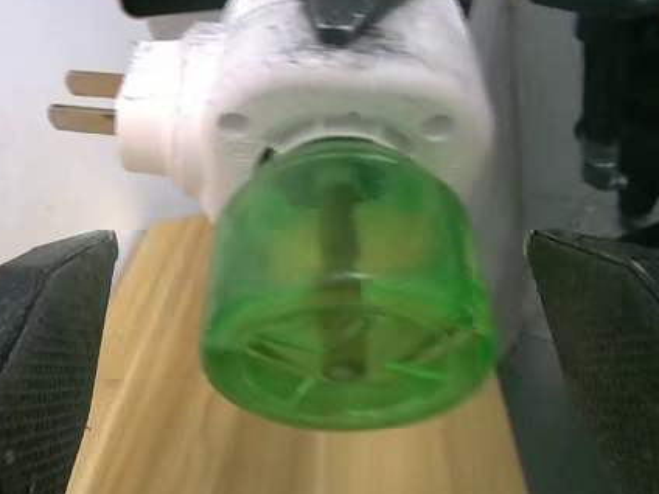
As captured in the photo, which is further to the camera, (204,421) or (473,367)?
(204,421)

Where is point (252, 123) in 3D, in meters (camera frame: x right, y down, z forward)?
(-0.013, -0.020, 0.099)

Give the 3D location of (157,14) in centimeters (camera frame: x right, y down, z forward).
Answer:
(-5.4, -7.2, 18.2)

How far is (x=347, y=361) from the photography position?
0.096 m

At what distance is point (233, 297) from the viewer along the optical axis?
9.1cm

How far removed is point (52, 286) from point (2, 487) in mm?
23

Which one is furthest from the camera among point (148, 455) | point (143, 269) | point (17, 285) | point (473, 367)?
point (143, 269)

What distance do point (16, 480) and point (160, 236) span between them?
0.526m

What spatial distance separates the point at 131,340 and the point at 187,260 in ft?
0.330

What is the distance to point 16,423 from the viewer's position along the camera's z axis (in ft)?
0.206

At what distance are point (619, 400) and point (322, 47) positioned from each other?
0.213 feet

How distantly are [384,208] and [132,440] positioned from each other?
33.0 centimetres

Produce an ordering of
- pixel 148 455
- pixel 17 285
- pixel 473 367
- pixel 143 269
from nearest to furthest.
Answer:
pixel 17 285, pixel 473 367, pixel 148 455, pixel 143 269

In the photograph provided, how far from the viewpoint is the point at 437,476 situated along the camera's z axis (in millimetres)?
316

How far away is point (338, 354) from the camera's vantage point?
0.095m

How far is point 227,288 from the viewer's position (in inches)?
3.65

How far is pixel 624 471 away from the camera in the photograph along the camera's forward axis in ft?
0.273

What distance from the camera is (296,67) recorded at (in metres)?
0.094

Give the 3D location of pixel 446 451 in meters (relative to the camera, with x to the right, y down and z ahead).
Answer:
(0.058, 0.103, 0.327)

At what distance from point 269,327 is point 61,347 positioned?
2.8 centimetres

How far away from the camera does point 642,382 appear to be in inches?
3.04

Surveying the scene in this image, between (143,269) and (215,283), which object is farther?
(143,269)
